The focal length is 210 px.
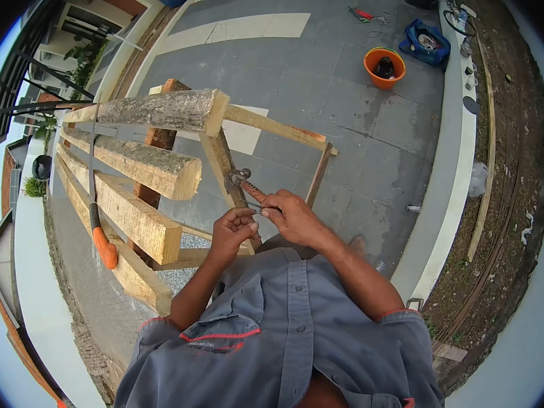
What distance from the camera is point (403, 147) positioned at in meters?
1.149

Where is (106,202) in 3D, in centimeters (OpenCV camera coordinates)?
(-31.4, -0.9, 30.7)

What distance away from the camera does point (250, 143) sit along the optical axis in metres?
1.535

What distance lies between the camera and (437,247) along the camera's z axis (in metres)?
0.730

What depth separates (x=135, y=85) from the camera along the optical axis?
7.277 feet

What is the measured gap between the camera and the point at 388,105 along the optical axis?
1.180 metres

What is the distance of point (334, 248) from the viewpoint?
352mm

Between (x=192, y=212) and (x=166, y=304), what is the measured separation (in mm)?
1615

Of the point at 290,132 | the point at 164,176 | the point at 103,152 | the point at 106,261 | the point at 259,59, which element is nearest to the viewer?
the point at 164,176

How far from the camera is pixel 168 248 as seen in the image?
24.6cm

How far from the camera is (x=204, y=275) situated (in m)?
0.401

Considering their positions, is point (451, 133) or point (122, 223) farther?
point (451, 133)

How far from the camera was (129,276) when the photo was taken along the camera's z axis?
0.886 feet

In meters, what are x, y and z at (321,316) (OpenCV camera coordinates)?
(0.073, 0.164, 0.272)

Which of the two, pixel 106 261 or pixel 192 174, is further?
pixel 106 261

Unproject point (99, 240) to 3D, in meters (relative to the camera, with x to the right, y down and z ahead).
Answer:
(-0.322, 0.062, 0.287)

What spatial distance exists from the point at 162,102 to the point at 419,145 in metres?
1.455

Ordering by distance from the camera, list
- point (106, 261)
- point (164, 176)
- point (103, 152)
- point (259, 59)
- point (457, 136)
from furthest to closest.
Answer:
point (259, 59) > point (457, 136) > point (103, 152) > point (106, 261) > point (164, 176)

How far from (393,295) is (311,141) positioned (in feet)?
2.388

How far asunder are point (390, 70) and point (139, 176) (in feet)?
4.958

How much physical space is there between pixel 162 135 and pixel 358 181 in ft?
4.045

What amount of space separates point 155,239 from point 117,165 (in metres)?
0.172

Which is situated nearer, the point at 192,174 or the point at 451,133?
the point at 192,174
